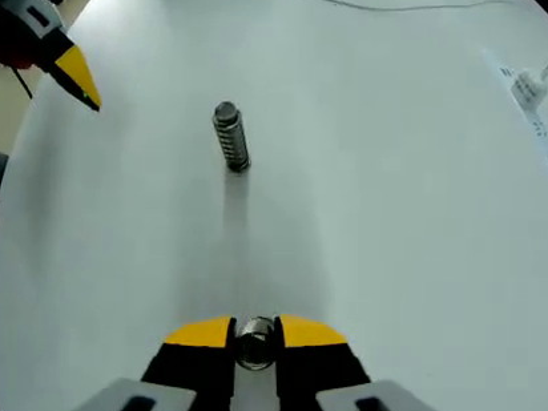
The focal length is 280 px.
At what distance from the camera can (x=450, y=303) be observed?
0.152 meters

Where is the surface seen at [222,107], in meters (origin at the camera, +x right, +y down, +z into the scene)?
(-0.026, -0.050, 0.135)

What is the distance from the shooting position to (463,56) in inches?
9.18

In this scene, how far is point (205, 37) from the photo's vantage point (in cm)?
24.0

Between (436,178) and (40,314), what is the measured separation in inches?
12.59

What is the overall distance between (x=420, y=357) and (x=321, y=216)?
4.58 inches

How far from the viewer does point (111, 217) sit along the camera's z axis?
0.176 meters

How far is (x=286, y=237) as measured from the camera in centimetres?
17.1

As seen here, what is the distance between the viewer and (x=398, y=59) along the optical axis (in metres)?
0.226

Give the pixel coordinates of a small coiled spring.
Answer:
[254, 343]

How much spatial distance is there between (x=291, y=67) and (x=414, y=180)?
138 mm

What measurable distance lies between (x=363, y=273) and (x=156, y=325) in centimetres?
13.1

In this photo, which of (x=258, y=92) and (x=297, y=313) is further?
(x=258, y=92)

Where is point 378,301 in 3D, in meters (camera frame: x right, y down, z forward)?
(0.064, 0.059, 0.156)

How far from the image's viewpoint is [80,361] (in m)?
0.139

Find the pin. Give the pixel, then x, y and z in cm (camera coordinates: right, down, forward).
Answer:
(232, 136), at (-2.2, -3.7, 14.6)

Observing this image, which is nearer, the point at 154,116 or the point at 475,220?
the point at 475,220

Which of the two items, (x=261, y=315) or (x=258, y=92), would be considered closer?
(x=261, y=315)

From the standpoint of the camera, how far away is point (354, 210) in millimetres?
176
